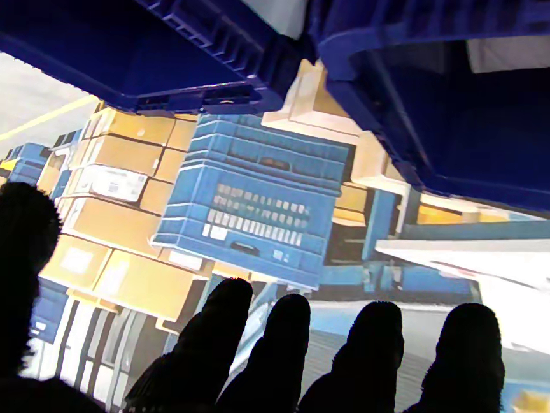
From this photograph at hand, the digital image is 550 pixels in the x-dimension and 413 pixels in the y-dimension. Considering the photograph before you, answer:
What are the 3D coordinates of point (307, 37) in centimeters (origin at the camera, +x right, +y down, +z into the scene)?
(2.4, -12.3, 25.4)

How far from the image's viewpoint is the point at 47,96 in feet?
1.531

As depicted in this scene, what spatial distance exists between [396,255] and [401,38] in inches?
10.58

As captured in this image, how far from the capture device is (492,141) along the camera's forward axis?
0.306 m

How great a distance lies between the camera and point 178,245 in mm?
388

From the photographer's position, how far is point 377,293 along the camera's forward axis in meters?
0.365

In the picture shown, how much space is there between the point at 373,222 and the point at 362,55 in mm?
237

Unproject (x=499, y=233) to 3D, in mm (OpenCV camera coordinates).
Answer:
(233, 28, 372)

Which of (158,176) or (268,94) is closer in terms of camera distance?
(268,94)

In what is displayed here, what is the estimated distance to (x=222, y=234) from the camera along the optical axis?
389 mm

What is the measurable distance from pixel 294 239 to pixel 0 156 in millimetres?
410

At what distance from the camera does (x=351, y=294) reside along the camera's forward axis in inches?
14.41

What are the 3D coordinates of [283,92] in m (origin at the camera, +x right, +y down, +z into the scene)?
(0.006, -0.081, 0.249)

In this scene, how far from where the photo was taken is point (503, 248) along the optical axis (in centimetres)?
36.7

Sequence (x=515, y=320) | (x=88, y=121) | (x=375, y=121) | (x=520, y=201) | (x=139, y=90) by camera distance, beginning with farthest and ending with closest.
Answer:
(x=88, y=121)
(x=139, y=90)
(x=515, y=320)
(x=520, y=201)
(x=375, y=121)

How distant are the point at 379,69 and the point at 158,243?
0.296 metres

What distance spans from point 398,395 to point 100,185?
1.321 ft

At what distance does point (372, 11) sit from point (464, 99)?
0.694 feet

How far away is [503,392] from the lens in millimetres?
342

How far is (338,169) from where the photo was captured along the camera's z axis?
409 millimetres

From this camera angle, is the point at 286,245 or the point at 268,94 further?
the point at 286,245

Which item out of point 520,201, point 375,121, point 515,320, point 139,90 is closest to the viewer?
point 375,121

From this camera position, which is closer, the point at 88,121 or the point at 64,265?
the point at 64,265
